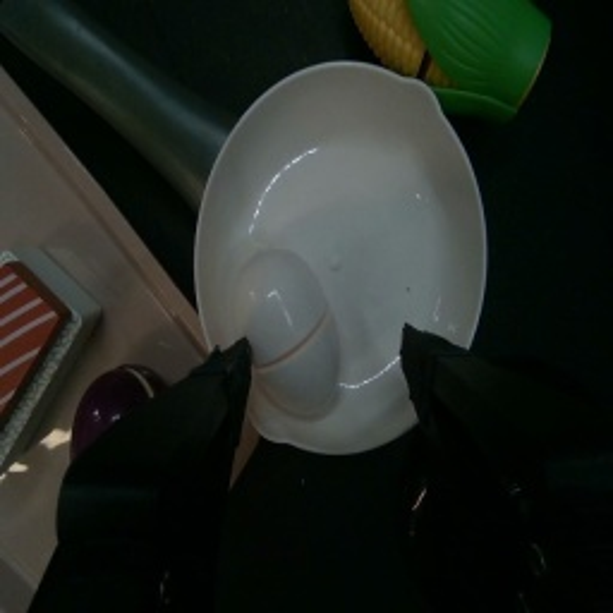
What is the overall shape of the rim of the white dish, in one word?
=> Oval
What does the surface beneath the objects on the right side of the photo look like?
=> It is a plain, very dark surface that looks black.
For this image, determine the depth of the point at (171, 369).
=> Looks like 21.6 cm.
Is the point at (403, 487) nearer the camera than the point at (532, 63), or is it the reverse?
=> It's the point at (532, 63).
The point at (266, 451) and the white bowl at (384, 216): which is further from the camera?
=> The point at (266, 451) lies farther out.
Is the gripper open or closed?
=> The gripper is open, with a gap between its two fingers.
